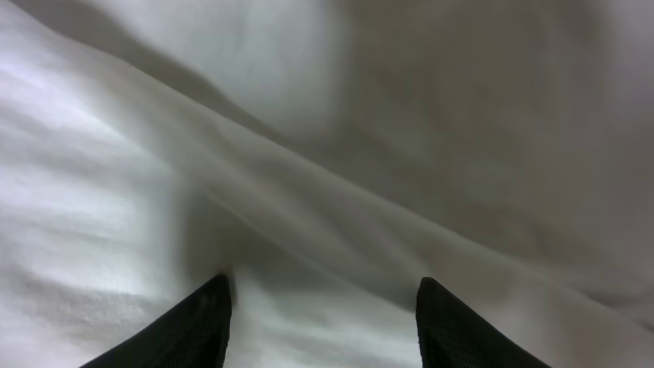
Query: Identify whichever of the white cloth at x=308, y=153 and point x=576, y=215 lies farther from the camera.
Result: Point x=576, y=215, by depth.
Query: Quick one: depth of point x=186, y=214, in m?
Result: The depth is 0.10 metres.
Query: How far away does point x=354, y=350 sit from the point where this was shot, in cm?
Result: I'd say 12 centimetres.
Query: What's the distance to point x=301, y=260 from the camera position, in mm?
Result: Estimated at 107 millimetres.
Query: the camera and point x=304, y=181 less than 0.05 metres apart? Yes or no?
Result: No.
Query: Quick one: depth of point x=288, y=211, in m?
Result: Close to 0.10 metres.
